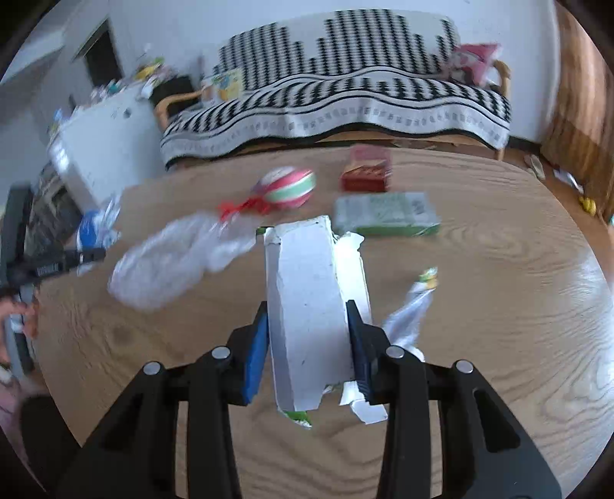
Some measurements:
Operator: Figure out the depth difference between the spot at pixel (127,155) and the closer spot at pixel (322,103)
Give it in cm. Round it.
Robot: 37
Operator: Tell me the distance from the viewpoint to the spot at pixel (170,79). Give it in cm. Round it.
Robot: 109
Operator: Please tell me the depth of the spot at pixel (179,108) as seen from the camera. Give it in cm. Round it.
Robot: 103
Operator: Judging by depth only, is the spot at pixel (269,260) nearer to the viewer than the spot at pixel (242,70)?
Robot: Yep
Operator: Depth of the spot at pixel (476,163) from the viewer (cm)? Round it.
Robot: 28
